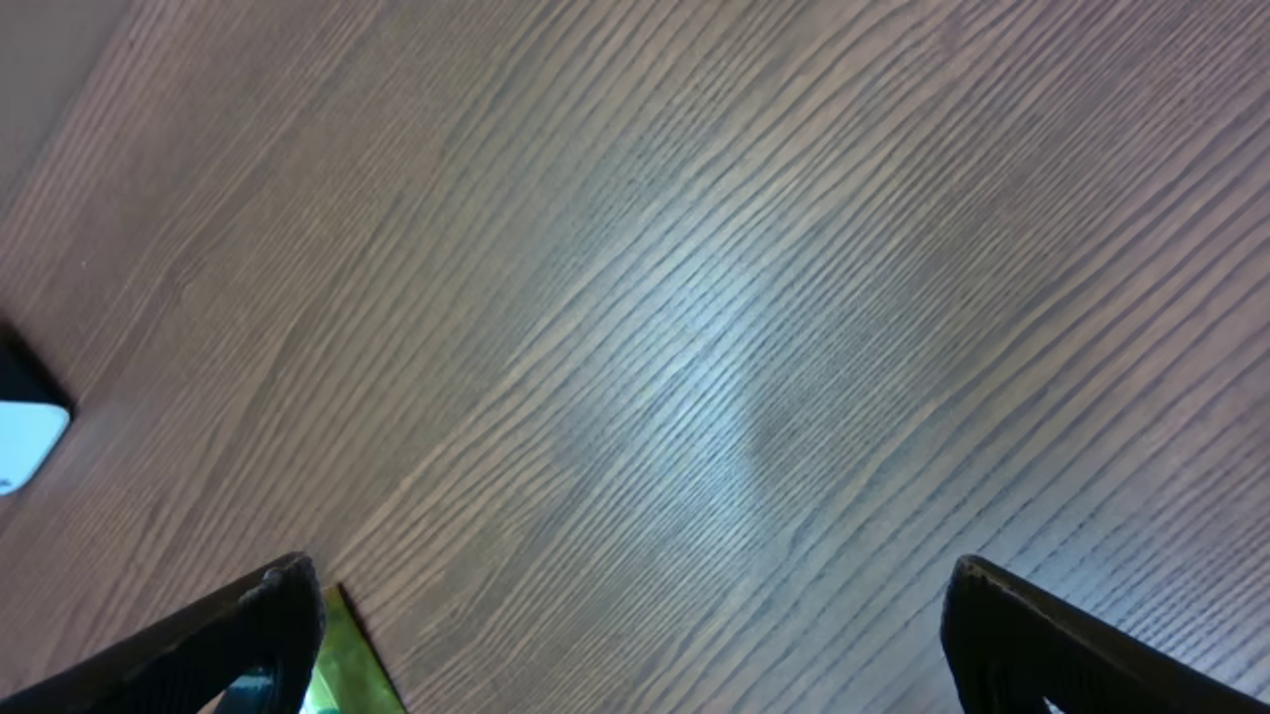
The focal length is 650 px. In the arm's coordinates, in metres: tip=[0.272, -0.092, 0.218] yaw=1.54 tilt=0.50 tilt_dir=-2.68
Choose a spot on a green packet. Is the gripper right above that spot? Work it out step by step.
Green packet: pixel (346, 653)
Going straight down, the gripper lands at: (748, 429)
Error right in the image ≈ -0.234 m
Error up in the image ≈ -0.141 m
Image right, in the arm's axes = (cos(yaw), sin(yaw)) = (cos(1.54), sin(1.54)) = (0.031, 1.000)
Image up, in the arm's axes = (-sin(yaw), cos(yaw)) = (-1.000, 0.031)
Move = error right × image right + error up × image up = -0.234 × (0.031, 1.000) + (-0.141) × (-1.000, 0.031) = (0.134, -0.238) m
Goal = tip + move = (0.272, -0.092) + (0.134, -0.238) = (0.406, -0.330) m
Distance to move = √(0.134² + (-0.238)²) = 0.273 m
Lined up (within 0.02 m)? 0.273 ≥ 0.02, so no
